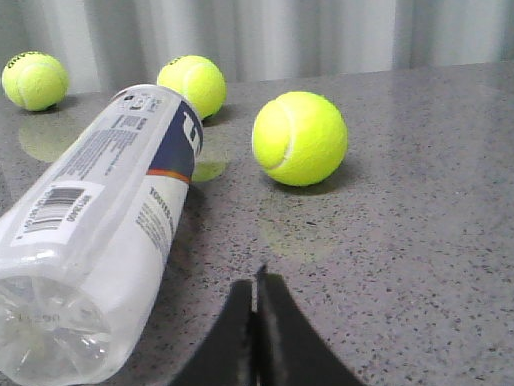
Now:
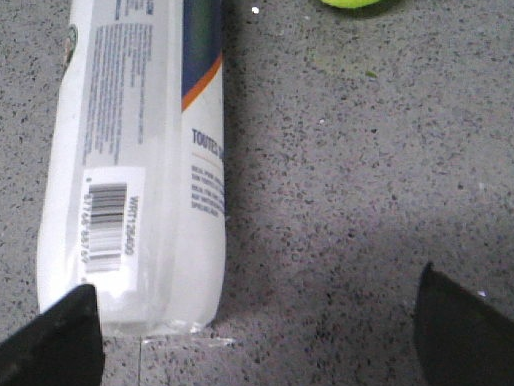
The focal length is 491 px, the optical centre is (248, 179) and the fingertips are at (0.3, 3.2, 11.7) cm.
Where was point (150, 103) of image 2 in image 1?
[122, 161]
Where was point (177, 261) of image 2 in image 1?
[111, 246]
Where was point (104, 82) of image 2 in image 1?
[90, 148]
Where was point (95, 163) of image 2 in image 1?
[63, 179]
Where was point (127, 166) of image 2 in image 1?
[89, 182]
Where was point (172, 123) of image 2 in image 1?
[136, 175]
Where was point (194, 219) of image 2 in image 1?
[136, 230]
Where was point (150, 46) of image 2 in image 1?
[133, 140]
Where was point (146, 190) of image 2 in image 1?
[100, 195]
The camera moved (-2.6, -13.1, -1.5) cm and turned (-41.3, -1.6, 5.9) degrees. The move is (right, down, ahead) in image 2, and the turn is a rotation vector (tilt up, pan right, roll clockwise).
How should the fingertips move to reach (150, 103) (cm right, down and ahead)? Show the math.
Same point in image 1: (122, 161)
Lens distortion: small
With the camera's turn undone = (122, 161) rotated by (41.3, 1.6, -5.9) degrees = (70, -261)
Disparity in y = -261 − 103 = -364 px
Pixels from centre = -261 − 179 = -440 px
Depth = (focal length × move down − pixels from centre × move ahead) / disparity = (491 × (-13.1) − (-440) × (-1.5)) / (-364) = (-6432.1 − 660) / (-364) = -7092.1 / (-364) = 19.5 cm
Right of the camera = (x − centre x) × depth / focal length = (150 − 248) × 19.5 / 491 = -3.9 cm
Down from the camera = (y − centre y) × depth / focal length = (103 − 179) × 19.5 / 491 = -3.0 cm
From the fingertips = (right, down, depth) − fingertips = (-3.9, -3.0, 19.5) − (0.3, 3.2, 11.7) = (-4.2, -6.2, 7.8) cm
Between the fingers? no
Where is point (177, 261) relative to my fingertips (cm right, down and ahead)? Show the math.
Same point in image 1: (111, 246)
Lens distortion: small
With the camera's turn undone = (111, 246) rotated by (41.3, 1.6, -5.9) degrees = (92, -127)
Disparity in y = -127 − 261 = -388 px
Pixels from centre = -127 − 179 = -306 px
Depth = (focal length × move down − pixels from centre × move ahead) / disparity = (491 × (-13.1) − (-306) × (-1.5)) / (-388) = (-6432.1 − 459) / (-388) = -6891.1 / (-388) = 17.8 cm
Right of the camera = (x − centre x) × depth / focal length = (177 − 248) × 17.8 / 491 = -2.6 cm
Down from the camera = (y − centre y) × depth / focal length = (261 − 179) × 17.8 / 491 = 3.0 cm
From the fingertips = (right, down, depth) − fingertips = (-2.6, 3.0, 17.8) − (0.3, 3.2, 11.7) = (-2.9, -0.2, 6.1) cm
Between the fingers? no
